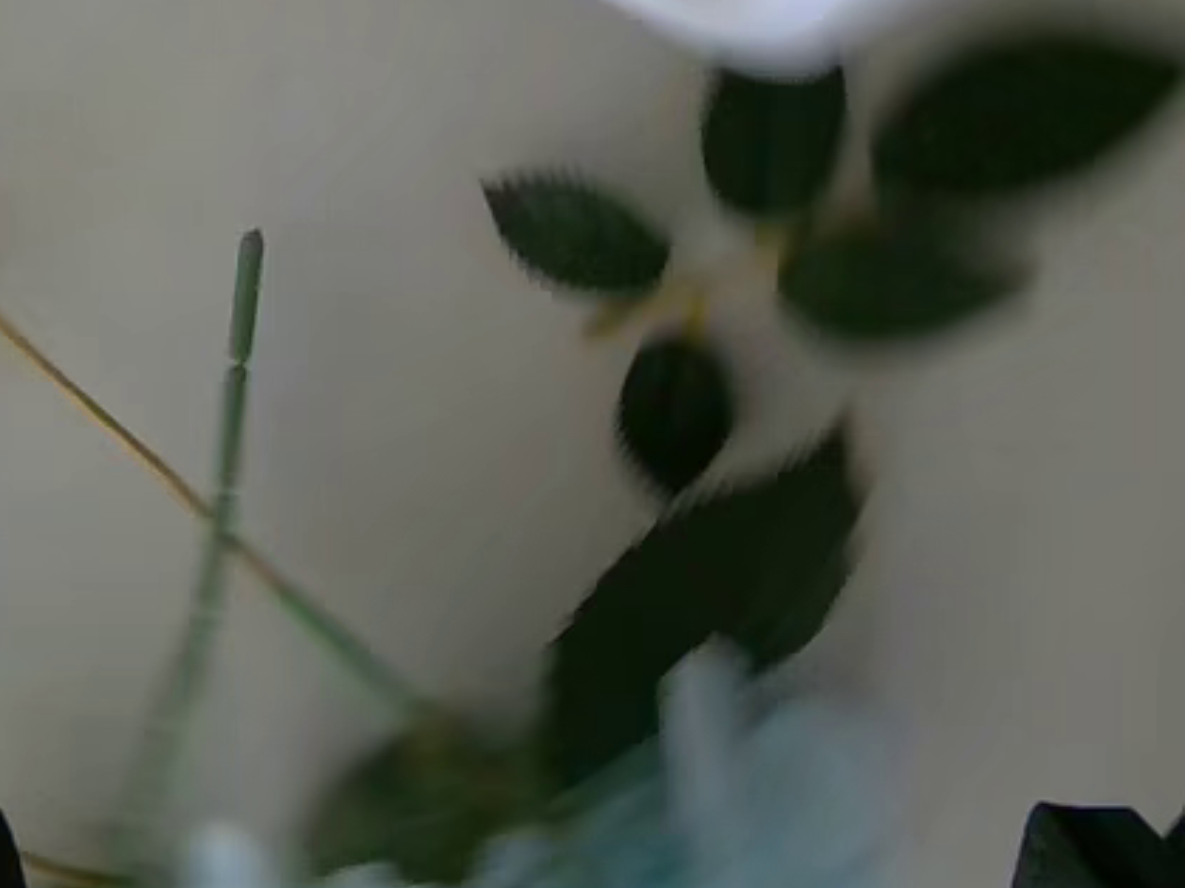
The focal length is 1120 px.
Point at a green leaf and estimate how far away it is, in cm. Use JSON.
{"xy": [1013, 111], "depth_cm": 24.0}
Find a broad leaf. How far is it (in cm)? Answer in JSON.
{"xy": [550, 224], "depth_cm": 25.9}
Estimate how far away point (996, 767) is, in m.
0.28
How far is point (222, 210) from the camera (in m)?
0.28
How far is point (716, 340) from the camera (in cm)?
26.4
